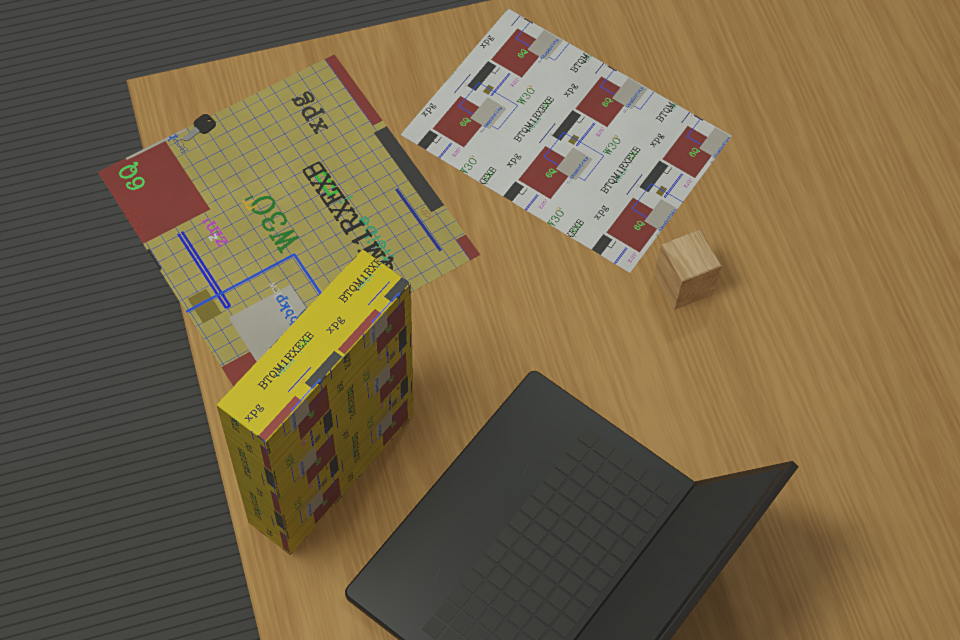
> What's the distance to the laptop at (559, 533) from the camera position, in m? Roughly is fine. Just the number.
1.6
> Could you figure out which of the box at (322, 401) and the key at (201, 126) is farther away?
key
> For this image, determine the depth of the spot at pixel (667, 130). (Unit: m) Roughly is fine. Just the number.
1.9
> Seen from the camera, which is farther off, the spot at pixel (793, 547) or the spot at pixel (163, 496)?
spot at pixel (163, 496)
